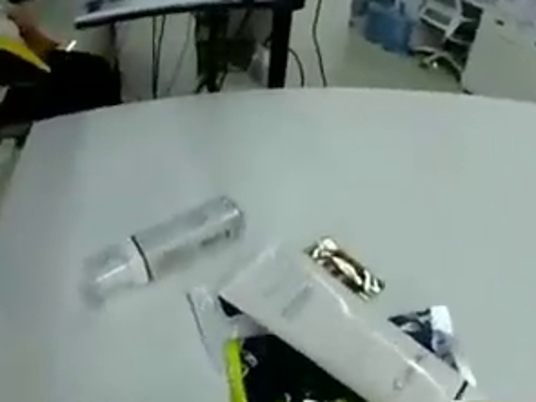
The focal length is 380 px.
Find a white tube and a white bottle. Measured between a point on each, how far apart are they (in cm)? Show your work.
White tube: at (284, 291), depth ~ 23.4 cm
White bottle: at (162, 248), depth ~ 24.7 cm
Difference across the image ~ 8.7 cm
Depth difference = 24.7 - 23.4 = 1.3 cm
Distance = sqrt(difference across the image**2 + depth difference**2) = sqrt(8.7**2 + 1.3**2) = 8.8 cm
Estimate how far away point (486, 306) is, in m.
0.278
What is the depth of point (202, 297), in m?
0.254
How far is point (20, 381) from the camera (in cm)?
18.9
